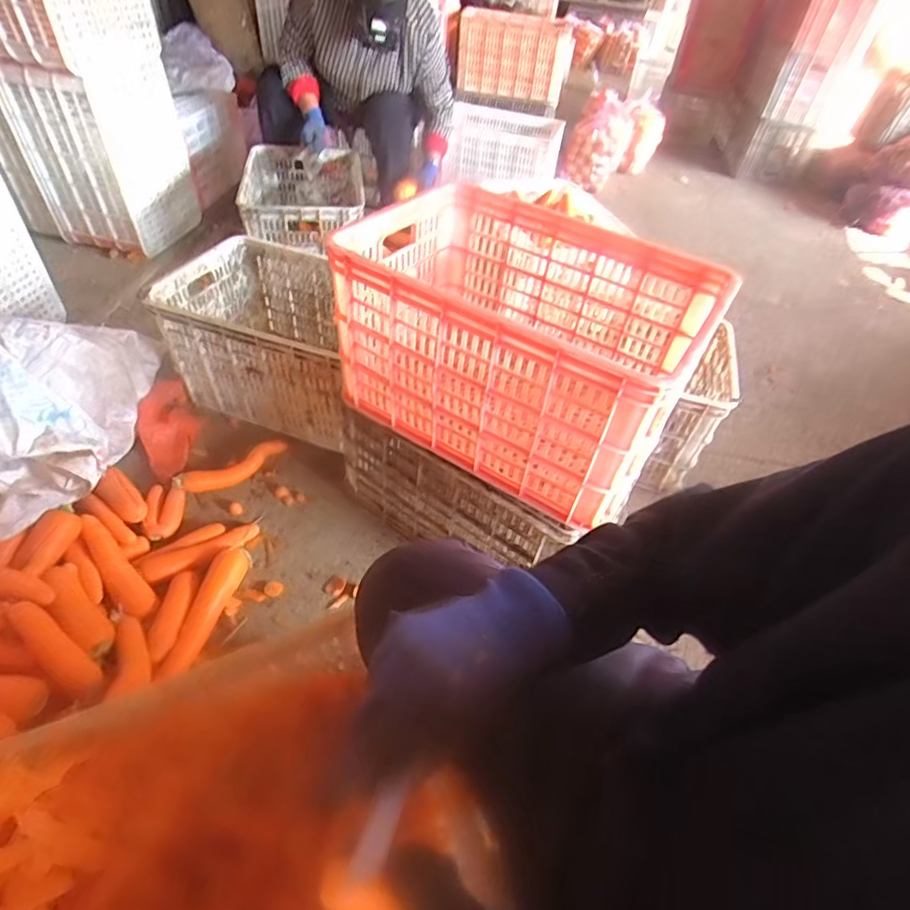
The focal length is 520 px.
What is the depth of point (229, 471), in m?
1.111
